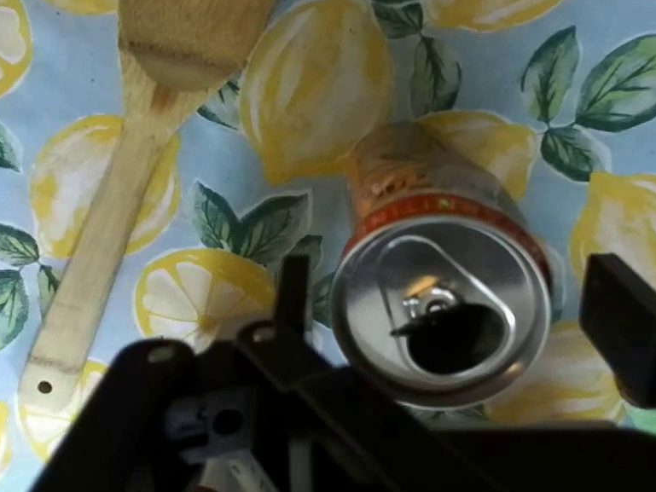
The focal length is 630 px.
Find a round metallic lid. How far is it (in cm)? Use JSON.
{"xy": [436, 277], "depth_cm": 15.2}
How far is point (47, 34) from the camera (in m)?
0.282
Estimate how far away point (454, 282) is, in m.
0.152
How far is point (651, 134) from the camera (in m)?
0.290
